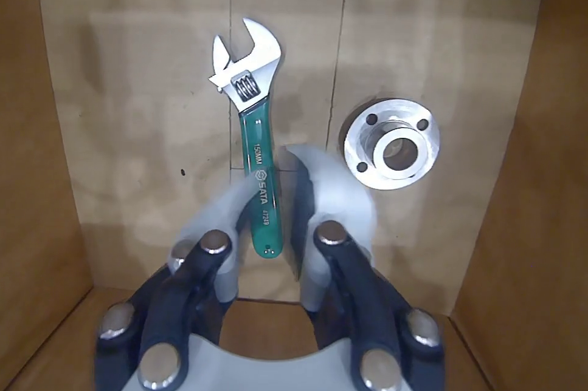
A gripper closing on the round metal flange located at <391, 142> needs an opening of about 5.9 centimetres.
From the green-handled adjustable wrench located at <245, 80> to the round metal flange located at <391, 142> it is 9.7 centimetres.
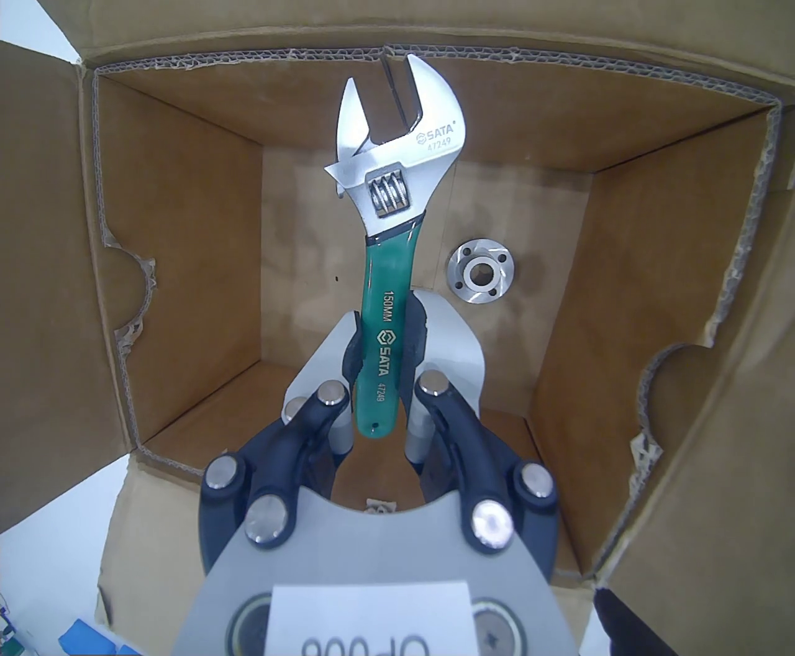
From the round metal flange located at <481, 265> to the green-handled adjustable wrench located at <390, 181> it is 18.3 centimetres.
